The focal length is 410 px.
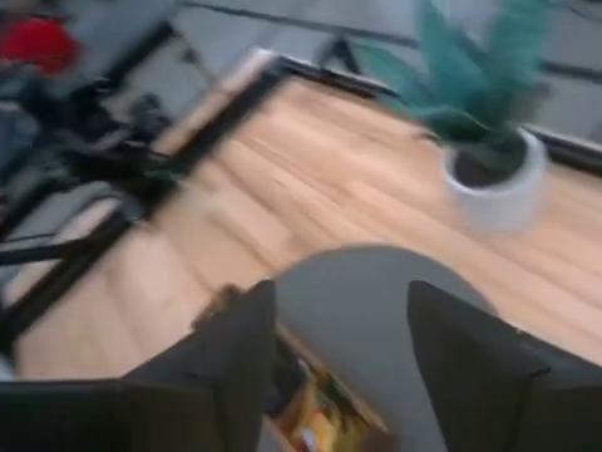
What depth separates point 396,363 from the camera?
0.406 meters

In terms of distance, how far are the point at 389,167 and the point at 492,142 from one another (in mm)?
235

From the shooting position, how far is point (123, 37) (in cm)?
97.5

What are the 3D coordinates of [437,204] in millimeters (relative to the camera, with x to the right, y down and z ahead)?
(167, -27, 495)

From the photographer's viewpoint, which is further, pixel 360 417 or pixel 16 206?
pixel 16 206

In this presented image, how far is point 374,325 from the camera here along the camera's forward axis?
1.441 ft

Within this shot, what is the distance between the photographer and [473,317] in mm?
81

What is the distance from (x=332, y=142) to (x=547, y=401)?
61.2cm

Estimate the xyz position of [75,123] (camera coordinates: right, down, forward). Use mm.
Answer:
(-288, -131, 522)

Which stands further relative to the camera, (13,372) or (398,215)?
(13,372)

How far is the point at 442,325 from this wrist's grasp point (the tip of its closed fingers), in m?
0.030

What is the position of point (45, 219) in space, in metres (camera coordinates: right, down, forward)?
(-0.579, -0.015, 0.925)

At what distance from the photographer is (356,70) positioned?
2.490ft

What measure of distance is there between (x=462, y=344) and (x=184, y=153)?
0.779 meters

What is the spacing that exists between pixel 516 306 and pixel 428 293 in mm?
350

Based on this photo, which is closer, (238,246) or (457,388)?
(457,388)

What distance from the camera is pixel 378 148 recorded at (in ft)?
1.942

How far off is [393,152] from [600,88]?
1.381 m

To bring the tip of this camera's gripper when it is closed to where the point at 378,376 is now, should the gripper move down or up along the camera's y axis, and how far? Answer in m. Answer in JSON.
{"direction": "down", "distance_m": 0.132}

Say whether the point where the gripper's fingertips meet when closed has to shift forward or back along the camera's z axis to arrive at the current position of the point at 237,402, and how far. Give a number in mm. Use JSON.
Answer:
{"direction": "back", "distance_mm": 44}

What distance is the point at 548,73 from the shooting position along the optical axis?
1617 mm

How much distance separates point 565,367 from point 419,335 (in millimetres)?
38

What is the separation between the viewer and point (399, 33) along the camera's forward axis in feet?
7.343

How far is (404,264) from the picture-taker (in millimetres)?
466

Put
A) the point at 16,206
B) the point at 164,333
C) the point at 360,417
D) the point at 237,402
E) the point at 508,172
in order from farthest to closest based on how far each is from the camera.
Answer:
the point at 16,206
the point at 164,333
the point at 508,172
the point at 360,417
the point at 237,402

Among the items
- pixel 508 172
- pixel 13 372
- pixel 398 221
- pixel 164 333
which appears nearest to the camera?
pixel 508 172

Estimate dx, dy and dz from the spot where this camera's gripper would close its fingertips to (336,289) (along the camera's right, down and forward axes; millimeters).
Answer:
(31, 57, 377)
